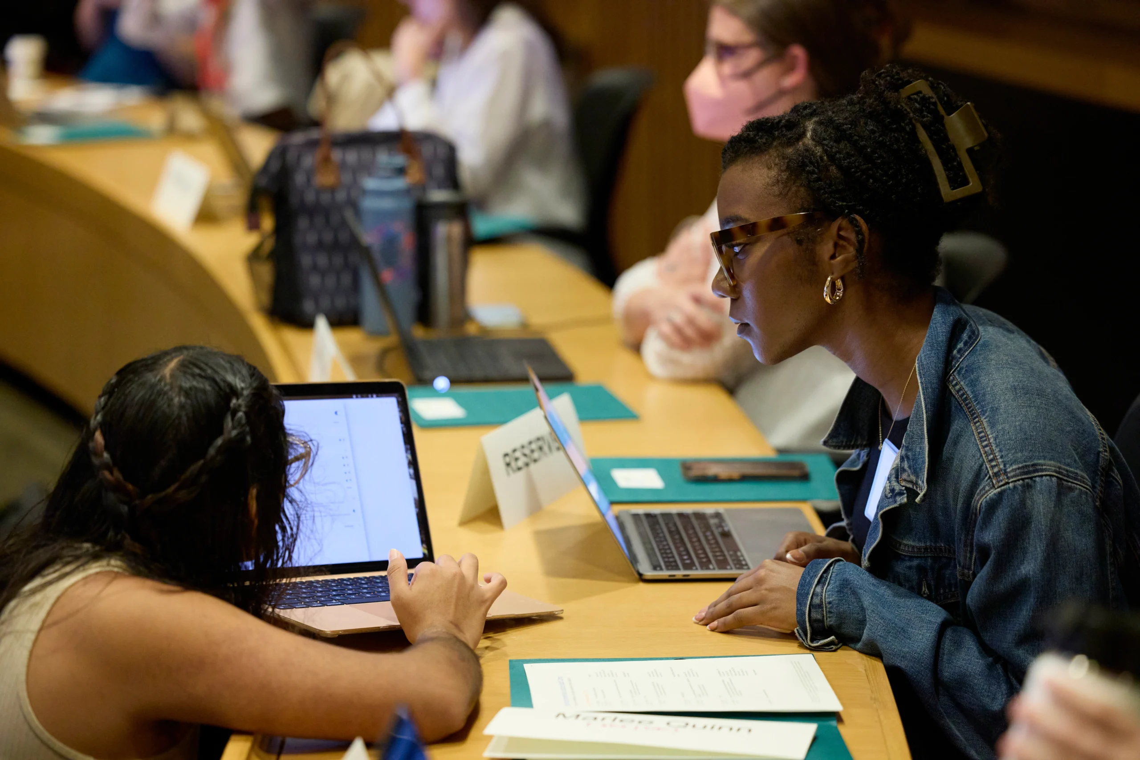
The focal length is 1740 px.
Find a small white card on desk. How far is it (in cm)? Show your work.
Location: (686, 686)
Opposite edges: (527, 681), (830, 686)
Size in the image = √((830 - 527)² + (686 - 681)²) = 303 px
True size ≈ 24.8 cm
Distance from the camera = focal length × true size / size in the image = 1740 × 24.8 / 303 = 142.4 cm
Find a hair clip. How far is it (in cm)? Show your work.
Location: (959, 136)
Opposite edges: (925, 80), (971, 194)
Size in the image = √((971 - 925)² + (194 - 80)²) = 123 px
True size ≈ 10.5 cm
Distance from the camera = focal length × true size / size in the image = 1740 × 10.5 / 123 = 148.5 cm
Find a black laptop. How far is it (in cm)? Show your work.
Location: (464, 346)
Opposite edges: (343, 212), (571, 378)
Size in the image = √((571 - 343)² + (378 - 212)²) = 282 px
True size ≈ 34.6 cm
Distance from the camera = focal length × true size / size in the image = 1740 × 34.6 / 282 = 213.5 cm
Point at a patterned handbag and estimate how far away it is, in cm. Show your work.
Location: (320, 202)
Opposite edges: (270, 313), (382, 74)
Size in the image = √((382 - 270)² + (313 - 74)²) = 264 px
True size ≈ 33.7 cm
Distance from the camera = focal length × true size / size in the image = 1740 × 33.7 / 264 = 222.1 cm
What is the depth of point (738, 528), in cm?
171.8
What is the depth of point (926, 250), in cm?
151.1
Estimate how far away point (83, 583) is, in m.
1.352
